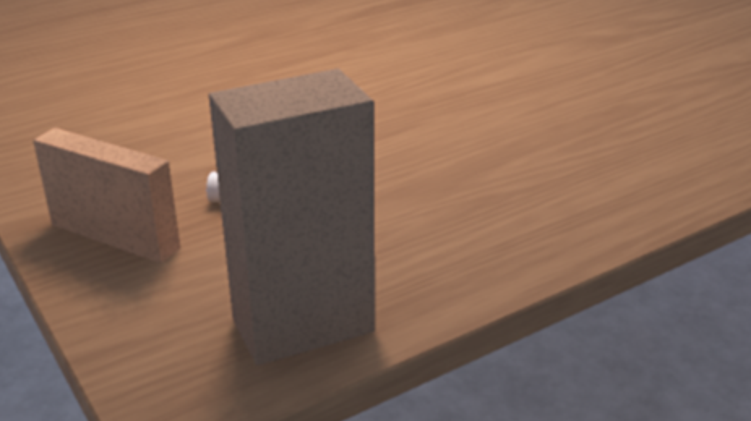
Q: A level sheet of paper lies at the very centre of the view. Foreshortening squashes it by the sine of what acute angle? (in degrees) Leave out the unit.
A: 32
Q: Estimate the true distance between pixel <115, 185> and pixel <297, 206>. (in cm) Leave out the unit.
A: 20.4
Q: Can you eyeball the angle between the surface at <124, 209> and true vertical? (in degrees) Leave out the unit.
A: 0
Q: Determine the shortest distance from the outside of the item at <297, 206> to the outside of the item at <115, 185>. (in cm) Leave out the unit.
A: 9.6
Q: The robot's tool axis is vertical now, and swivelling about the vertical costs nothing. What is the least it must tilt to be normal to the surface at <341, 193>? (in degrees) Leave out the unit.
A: 90
